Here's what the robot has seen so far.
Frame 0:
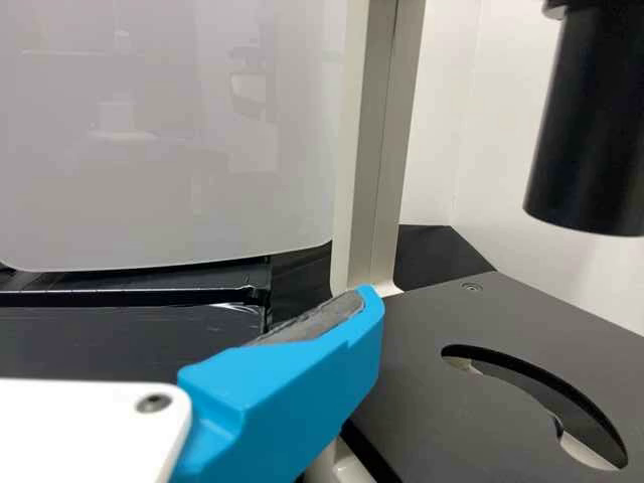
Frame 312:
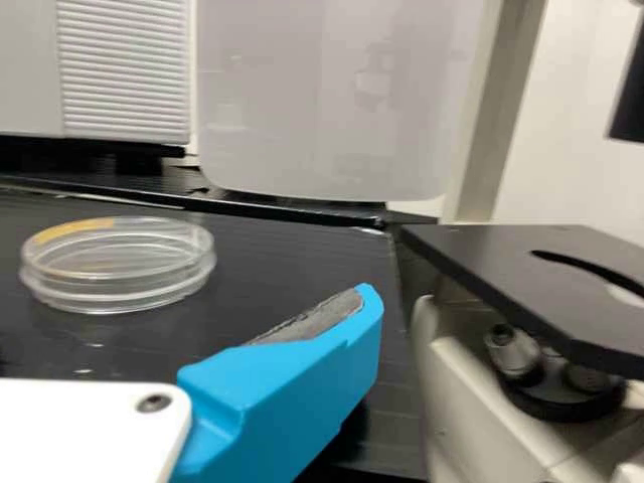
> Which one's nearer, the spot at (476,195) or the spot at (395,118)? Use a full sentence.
Comparing the spot at (476,195) with the spot at (395,118), the nearer to the camera is the spot at (476,195).
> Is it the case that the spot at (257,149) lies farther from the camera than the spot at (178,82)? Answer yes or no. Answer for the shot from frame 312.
no
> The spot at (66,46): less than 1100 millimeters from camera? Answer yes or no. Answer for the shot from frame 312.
yes
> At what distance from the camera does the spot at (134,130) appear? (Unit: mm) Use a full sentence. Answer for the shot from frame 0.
The z-distance from the camera to the spot at (134,130) is 309 millimeters.
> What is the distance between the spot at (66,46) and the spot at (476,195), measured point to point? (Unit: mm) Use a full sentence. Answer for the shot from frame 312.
The estimated distance from the spot at (476,195) to the spot at (66,46) is 424 millimeters.
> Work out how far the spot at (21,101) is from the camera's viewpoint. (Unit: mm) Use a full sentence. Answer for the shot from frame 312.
The spot at (21,101) appears at a camera distance of 450 millimeters.
